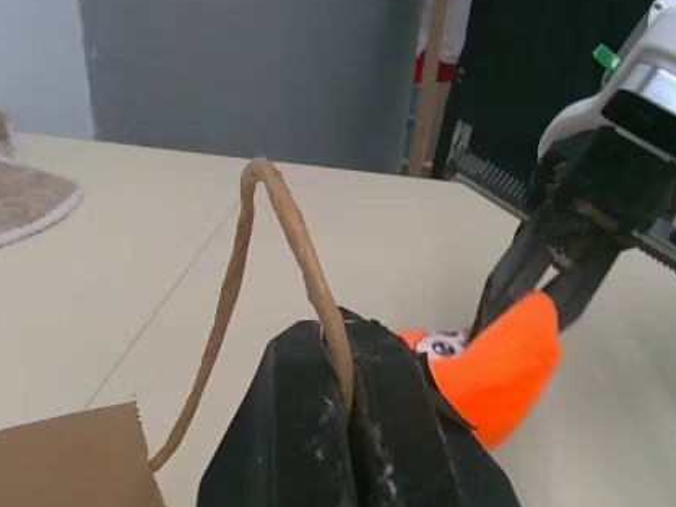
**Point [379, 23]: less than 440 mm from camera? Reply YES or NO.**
NO

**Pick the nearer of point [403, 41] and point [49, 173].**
point [49, 173]

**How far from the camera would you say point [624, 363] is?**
426 mm

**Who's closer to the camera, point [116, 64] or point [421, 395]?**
point [421, 395]

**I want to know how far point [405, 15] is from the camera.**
986 mm

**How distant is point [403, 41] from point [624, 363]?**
700 mm

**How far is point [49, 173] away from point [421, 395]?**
612 mm

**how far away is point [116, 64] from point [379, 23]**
403 mm

